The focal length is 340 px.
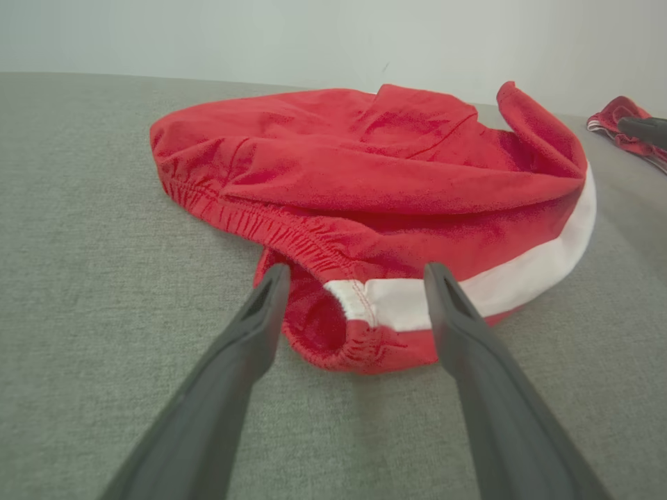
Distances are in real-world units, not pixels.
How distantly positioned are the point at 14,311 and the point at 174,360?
0.076 meters

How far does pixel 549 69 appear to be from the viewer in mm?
617

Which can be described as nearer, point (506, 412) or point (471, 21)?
point (506, 412)

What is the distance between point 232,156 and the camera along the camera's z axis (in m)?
0.175

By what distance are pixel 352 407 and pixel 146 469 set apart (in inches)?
3.88

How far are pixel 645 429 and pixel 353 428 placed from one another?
144 millimetres

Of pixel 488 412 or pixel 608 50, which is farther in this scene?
pixel 608 50

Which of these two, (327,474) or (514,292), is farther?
(514,292)

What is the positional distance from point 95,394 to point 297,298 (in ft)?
0.289

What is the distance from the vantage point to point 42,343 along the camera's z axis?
0.460ft

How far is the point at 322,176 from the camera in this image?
16.6cm

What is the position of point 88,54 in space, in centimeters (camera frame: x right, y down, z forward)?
(-35.6, -28.6, 49.9)

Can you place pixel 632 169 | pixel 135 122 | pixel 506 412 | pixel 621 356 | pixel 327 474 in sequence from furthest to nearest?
1. pixel 632 169
2. pixel 135 122
3. pixel 621 356
4. pixel 327 474
5. pixel 506 412

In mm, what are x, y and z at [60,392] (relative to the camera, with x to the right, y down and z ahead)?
(-107, 56, 129)

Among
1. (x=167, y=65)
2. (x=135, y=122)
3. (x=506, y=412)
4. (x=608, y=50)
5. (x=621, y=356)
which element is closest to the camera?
(x=506, y=412)

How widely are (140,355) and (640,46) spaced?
0.949 m

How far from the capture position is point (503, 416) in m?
0.059

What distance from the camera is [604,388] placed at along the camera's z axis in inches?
6.09

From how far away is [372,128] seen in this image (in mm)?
249

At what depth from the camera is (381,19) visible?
0.531 meters

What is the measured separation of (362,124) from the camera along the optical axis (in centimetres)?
25.2

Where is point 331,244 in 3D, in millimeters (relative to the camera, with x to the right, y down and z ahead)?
(-1, -2, 155)

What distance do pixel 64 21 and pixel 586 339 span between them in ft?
2.289
